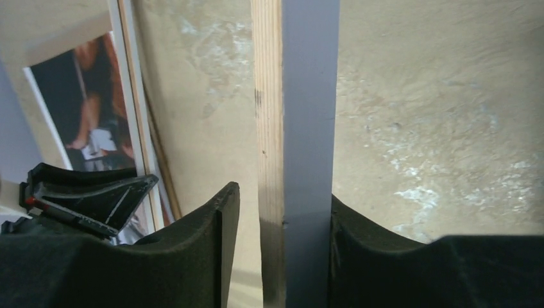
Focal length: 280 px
### How far into the scene is the surface at column 394, row 38, counting from the camera (cm)? Return JSON.
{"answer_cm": 20.5}

### What's the z-distance of the surface at column 494, row 37 from the camera (cm)? Return JSON.
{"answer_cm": 17.7}

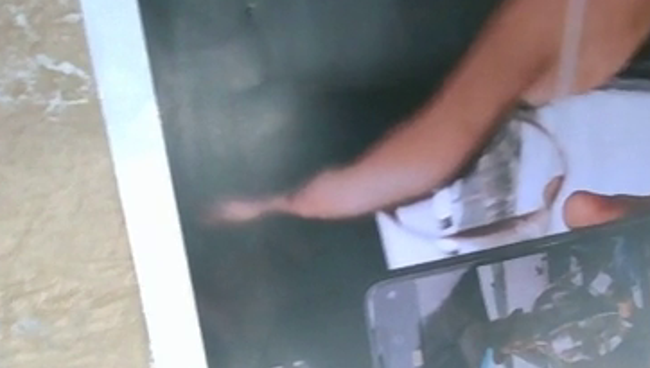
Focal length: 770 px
### How far into the scene is the surface at column 562, row 311, counting from the camera (cm)? Return JSON.
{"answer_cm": 26.2}

### What's the z-distance of the surface at column 232, row 99 from the camera (cm)? Return JSON.
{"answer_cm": 26.2}

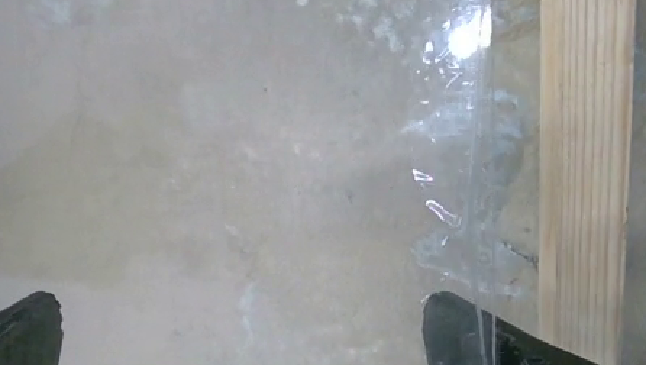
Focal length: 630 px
### How far into the scene is the surface at column 509, row 103, counting from the camera (cm)? Return JSON.
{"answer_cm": 17.7}

### What's the z-distance of the surface at column 396, row 164 from the camera (cm)? Return JSON.
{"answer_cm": 19.2}

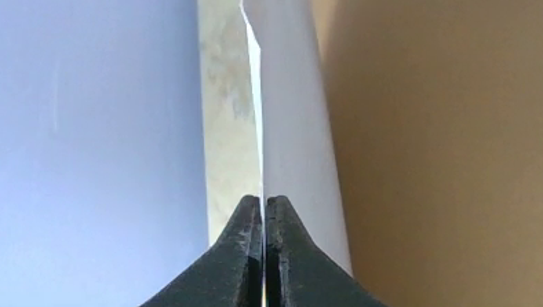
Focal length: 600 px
### How far into the scene is the surface at column 488, row 190, counting from the camera (cm)? Return JSON.
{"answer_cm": 32.8}

### What's the z-distance of the surface at column 51, row 35 from the camera (cm)? Return JSON.
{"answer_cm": 51.5}

